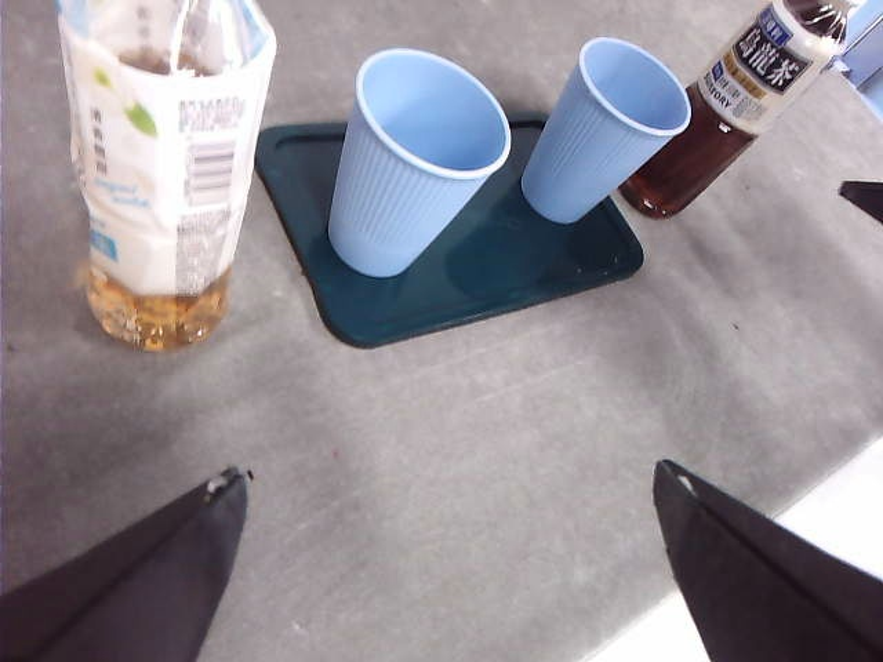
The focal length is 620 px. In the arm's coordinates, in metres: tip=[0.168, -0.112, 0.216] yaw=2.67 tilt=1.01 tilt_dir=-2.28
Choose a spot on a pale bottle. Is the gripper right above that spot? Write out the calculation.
Pale bottle: at (167, 166)
Spot straight below the gripper: (298, 644)
Error right in the picture ≈ -0.082 m
Error up in the picture ≈ 0.117 m
Picture right, in the arm's axes = (cos(yaw), sin(yaw)) = (cos(2.67), sin(2.67)) = (-0.891, 0.454)
Picture up, in the arm's axes = (-sin(yaw), cos(yaw)) = (-0.454, -0.891)
Move = error right × picture right + error up × picture up = -0.082 × (-0.891, 0.454) + 0.117 × (-0.454, -0.891) = (0.020, -0.141) m
Goal = tip + move = (0.168, -0.112) + (0.020, -0.141) = (0.188, -0.253) m
Distance to move = √(0.020² + (-0.141)²) = 0.142 m
Lined up (within 0.02 m)? 0.142 ≥ 0.02, so no
